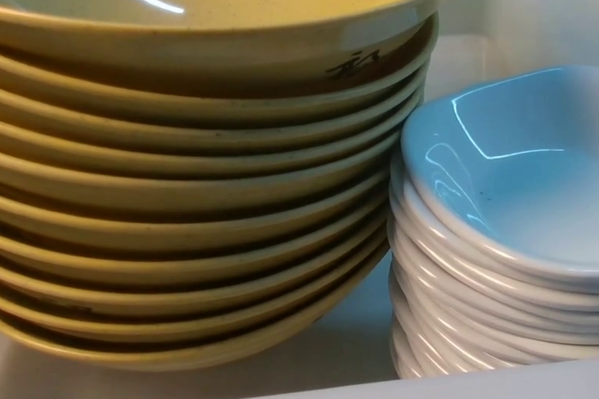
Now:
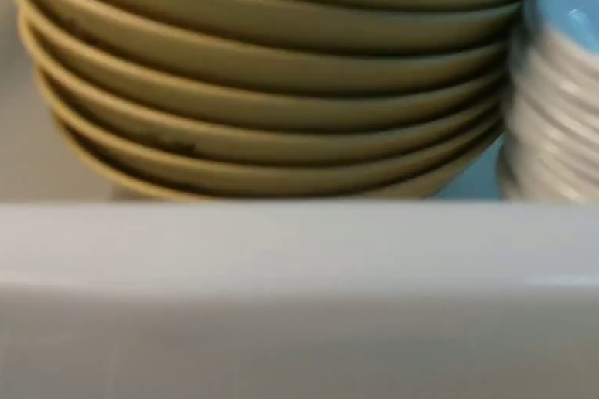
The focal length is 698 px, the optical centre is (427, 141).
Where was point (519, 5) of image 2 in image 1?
[398, 135]
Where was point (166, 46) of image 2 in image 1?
[53, 229]
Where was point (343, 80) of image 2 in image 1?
[230, 239]
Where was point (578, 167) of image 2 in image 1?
[454, 303]
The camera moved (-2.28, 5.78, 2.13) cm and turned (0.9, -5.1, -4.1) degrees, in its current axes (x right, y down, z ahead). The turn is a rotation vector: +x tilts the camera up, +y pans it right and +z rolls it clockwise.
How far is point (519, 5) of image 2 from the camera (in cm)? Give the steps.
In image 1: (398, 135)
Lens distortion: small
Without the rotation = (398, 135) rotated by (-0.9, 5.1, 4.1) degrees = (460, 146)
Parallax in y = 146 - 5 = 141 px
Pixels from centre = 146 - 141 = 5 px
Depth = (focal length * move down - pixels from centre * move ahead) / parallax = (698 * 5.78 - 5 * 2.13) / 141 = (4034.44 - 10.65) / 141 = 4023.79 / 141 = 28.5 cm
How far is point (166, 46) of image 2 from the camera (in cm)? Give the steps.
In image 1: (53, 229)
Lens distortion: small
Without the rotation = (53, 229) rotated by (-0.9, 5.1, 4.1) degrees = (124, 212)
Parallax in y = 212 - 46 = 166 px
Pixels from centre = 212 - 141 = 71 px
Depth = (focal length * move down - pixels from centre * move ahead) / parallax = (698 * 5.78 - 71 * 2.13) / 166 = (4034.44 - 151.23) / 166 = 3883.21 / 166 = 23.4 cm
